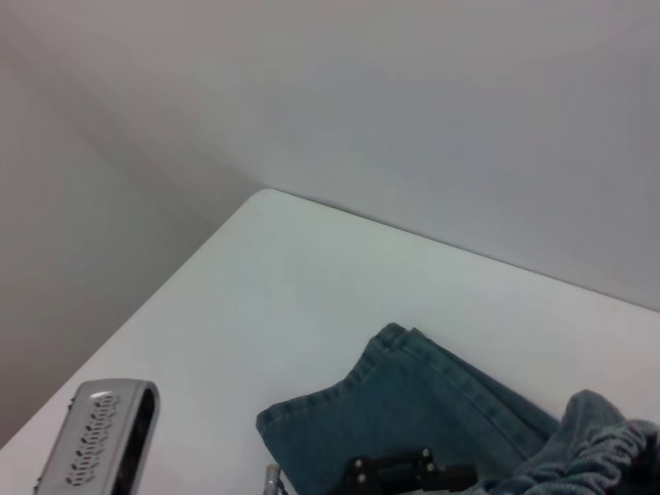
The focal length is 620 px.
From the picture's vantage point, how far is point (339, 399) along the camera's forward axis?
1.901 feet

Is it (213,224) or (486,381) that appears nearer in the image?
(486,381)

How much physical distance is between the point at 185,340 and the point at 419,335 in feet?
1.065

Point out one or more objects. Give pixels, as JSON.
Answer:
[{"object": "waist", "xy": [603, 454]}]

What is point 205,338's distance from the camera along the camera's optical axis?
2.458 feet

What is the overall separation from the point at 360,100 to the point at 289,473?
32.7 centimetres

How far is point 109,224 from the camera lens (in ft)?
5.027

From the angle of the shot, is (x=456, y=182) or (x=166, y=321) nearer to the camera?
(x=456, y=182)

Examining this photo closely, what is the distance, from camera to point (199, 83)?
74.6 centimetres

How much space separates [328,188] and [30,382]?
115.7cm

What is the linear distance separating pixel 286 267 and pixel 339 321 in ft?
0.458

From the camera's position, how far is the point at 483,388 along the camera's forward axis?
50.7 centimetres

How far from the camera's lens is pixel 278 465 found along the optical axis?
21.82 inches

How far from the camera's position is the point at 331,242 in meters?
0.754

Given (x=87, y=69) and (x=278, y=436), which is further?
(x=87, y=69)

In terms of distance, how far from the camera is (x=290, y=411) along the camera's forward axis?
1.929 feet

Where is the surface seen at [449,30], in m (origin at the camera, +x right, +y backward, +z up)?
(0.069, -0.389, 0.135)

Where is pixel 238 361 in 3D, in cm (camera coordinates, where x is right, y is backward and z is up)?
(-10.9, -69.0, -12.4)
